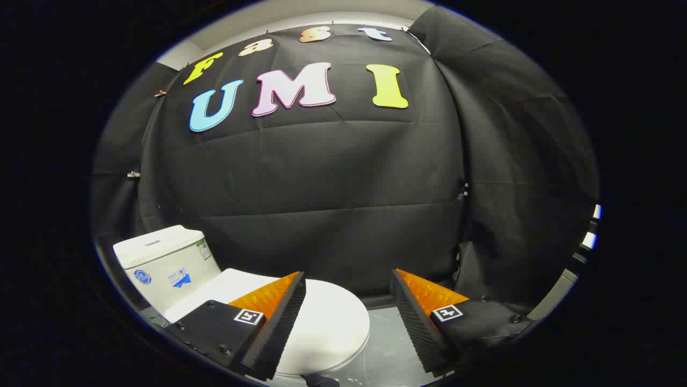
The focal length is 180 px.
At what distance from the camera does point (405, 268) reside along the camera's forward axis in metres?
0.728

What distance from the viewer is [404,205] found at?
2.254 ft

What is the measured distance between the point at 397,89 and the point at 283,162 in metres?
0.619

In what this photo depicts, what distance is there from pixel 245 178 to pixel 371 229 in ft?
1.837

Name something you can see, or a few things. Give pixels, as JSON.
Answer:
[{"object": "grey glossy floor", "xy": [392, 349]}]

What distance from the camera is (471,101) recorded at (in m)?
0.530

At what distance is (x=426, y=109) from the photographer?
64.3cm

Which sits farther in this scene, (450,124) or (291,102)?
(450,124)

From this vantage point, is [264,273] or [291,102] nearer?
[291,102]

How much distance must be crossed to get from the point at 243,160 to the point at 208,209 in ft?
0.999

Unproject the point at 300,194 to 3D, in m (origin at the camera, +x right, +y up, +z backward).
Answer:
(-0.176, 0.027, -0.645)

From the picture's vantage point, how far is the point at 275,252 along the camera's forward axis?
0.654 metres

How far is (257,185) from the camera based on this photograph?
623mm

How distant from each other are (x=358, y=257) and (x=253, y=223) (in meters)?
0.462

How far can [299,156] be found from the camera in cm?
63.0

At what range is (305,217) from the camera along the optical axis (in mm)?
656

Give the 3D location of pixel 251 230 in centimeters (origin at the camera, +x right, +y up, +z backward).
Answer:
(-39.4, -14.1, -63.5)
